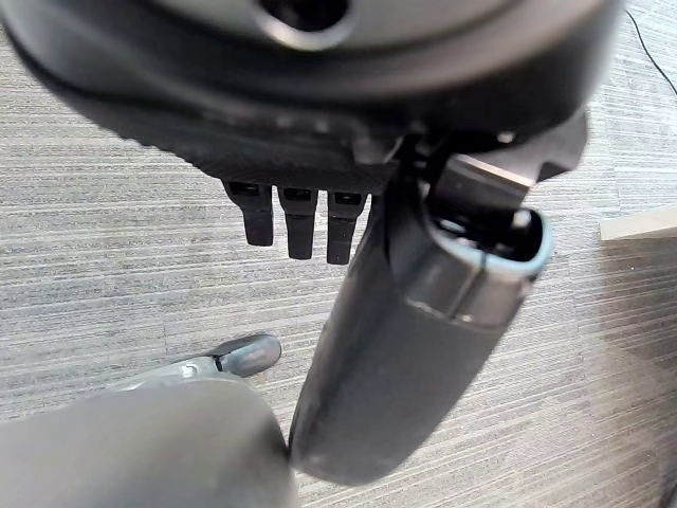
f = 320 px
camera-to-surface at (93, 217) distance (inches) ... 23
dist the surface at (242, 200) to the surface at (93, 217) (inches) ... 25
spatial distance the surface at (105, 337) to the surface at (329, 407) (inches) ... 26
the surface at (639, 423) vs the surface at (329, 407) farther ... surface at (639, 423)
straight-line distance the surface at (555, 481) to the surface at (639, 423) (inches) ... 13
depth reading for the surface at (242, 200) (inches) ... 5
the surface at (105, 337) z-depth (inches) ... 22
